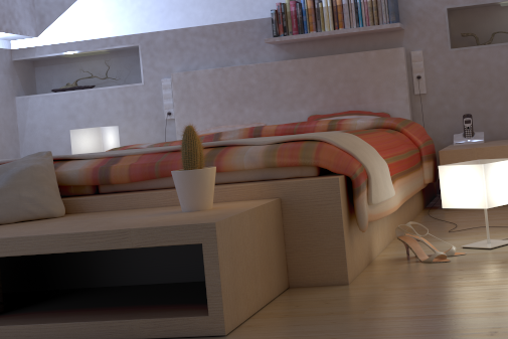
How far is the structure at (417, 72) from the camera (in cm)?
595.0
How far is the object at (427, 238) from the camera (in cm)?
340.5
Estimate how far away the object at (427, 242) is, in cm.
331.7
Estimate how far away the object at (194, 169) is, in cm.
285.7
